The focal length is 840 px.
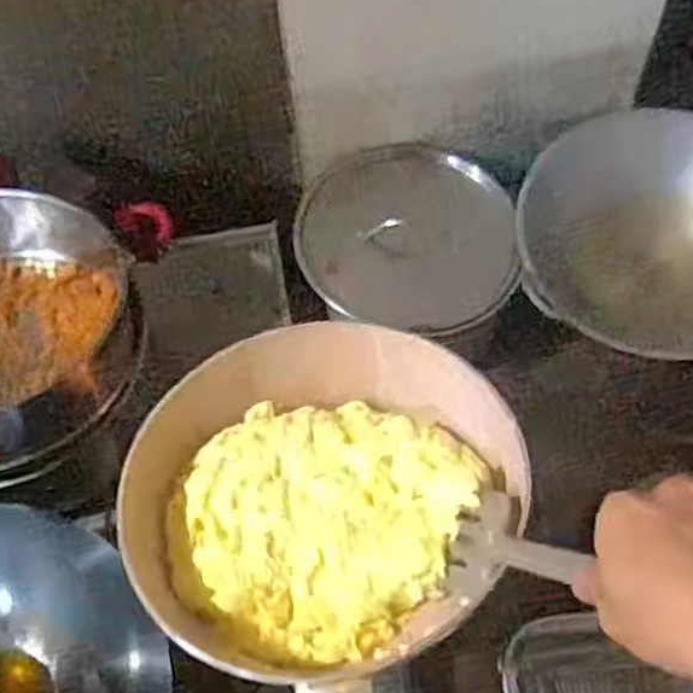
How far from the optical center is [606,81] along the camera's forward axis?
1007mm

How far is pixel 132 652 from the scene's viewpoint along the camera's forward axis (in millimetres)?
678

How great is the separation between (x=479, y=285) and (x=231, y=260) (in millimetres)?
319

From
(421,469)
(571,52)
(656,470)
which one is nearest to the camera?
(421,469)

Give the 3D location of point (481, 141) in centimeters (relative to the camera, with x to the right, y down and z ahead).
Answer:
(16.1, -23.5, 106.8)

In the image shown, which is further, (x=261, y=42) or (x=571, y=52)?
(x=261, y=42)

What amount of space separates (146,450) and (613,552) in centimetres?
38.2

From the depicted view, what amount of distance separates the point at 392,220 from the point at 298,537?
43.1 centimetres

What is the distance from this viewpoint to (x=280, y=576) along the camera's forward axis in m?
0.621

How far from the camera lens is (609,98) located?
40.04 inches

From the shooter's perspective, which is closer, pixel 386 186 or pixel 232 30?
pixel 386 186

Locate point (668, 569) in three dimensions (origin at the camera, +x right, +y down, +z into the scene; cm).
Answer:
(14.2, 9.9, 35.7)

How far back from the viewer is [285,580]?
0.619 meters

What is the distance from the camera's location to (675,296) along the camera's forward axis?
1016 mm

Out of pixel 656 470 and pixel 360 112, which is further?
pixel 360 112

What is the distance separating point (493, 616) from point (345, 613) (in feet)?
1.047

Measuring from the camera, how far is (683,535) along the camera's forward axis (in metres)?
0.362

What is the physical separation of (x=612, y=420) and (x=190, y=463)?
0.477 metres

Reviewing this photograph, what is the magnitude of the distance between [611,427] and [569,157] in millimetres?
344

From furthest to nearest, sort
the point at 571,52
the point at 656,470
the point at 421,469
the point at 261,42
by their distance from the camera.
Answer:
the point at 261,42, the point at 571,52, the point at 656,470, the point at 421,469

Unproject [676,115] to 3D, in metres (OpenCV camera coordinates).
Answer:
(0.369, -0.247, 1.000)

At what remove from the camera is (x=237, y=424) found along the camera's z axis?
28.03 inches

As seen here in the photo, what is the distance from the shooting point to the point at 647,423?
90.2 centimetres
